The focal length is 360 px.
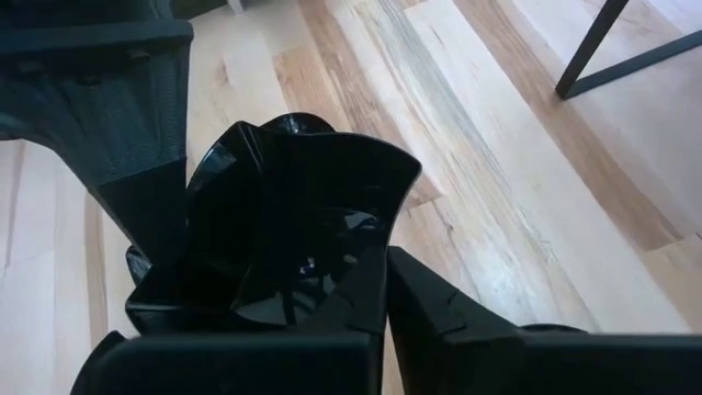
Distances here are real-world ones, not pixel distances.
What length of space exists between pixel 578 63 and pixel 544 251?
0.420ft

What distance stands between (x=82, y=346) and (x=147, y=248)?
0.19 m

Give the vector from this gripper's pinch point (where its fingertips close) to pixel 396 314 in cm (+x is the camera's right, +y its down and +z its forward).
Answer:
(0.1, 1.0, -2.2)

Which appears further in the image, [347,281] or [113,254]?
[113,254]

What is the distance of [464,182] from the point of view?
25.4 cm

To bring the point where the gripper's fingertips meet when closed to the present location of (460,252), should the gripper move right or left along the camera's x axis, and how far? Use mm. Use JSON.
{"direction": "right", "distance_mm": 62}

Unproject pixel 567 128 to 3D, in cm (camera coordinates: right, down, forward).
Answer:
(15.7, -5.0, 25.7)

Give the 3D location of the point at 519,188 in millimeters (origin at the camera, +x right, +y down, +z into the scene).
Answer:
(117, -6, 246)

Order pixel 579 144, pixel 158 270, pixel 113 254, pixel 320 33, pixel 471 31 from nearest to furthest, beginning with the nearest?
pixel 158 270 < pixel 579 144 < pixel 113 254 < pixel 471 31 < pixel 320 33

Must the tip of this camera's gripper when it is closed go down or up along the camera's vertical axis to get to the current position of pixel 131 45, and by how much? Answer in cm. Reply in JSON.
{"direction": "up", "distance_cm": 6.5}

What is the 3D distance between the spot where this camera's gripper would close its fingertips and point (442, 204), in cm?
15.2

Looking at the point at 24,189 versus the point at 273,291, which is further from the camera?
the point at 24,189

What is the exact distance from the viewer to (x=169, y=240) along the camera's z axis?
0.449ft

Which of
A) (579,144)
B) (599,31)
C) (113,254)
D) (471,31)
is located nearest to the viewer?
(599,31)

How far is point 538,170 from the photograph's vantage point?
24.9 cm

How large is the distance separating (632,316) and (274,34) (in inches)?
14.00

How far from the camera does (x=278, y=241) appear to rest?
0.500 feet

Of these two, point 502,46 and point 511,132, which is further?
point 502,46

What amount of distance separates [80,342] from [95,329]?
0.044 ft

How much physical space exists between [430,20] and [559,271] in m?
0.23

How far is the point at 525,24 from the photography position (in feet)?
0.98

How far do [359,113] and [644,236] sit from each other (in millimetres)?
212

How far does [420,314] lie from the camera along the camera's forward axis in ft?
0.23

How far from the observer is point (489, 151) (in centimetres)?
26.0

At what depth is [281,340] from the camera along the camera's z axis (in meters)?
0.04

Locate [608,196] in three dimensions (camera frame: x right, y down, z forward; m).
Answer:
(0.170, 0.000, 0.234)

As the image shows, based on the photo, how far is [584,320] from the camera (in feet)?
0.69
